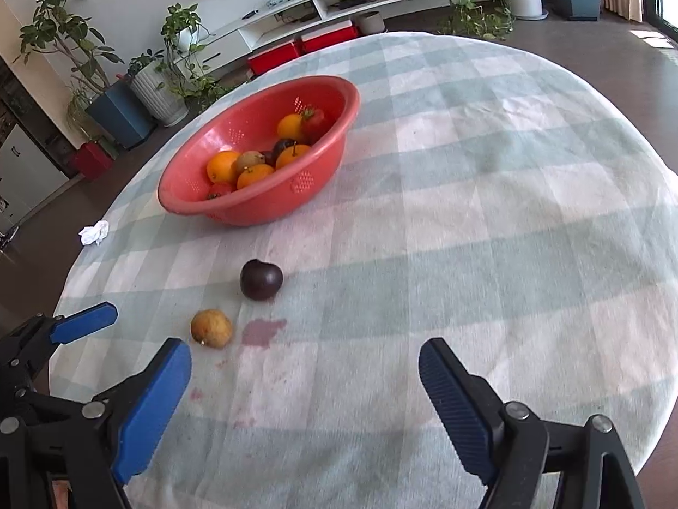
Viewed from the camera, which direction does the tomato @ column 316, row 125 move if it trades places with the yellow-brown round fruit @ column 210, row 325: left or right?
left
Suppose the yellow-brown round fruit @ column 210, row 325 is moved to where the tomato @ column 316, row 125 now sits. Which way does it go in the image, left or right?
right
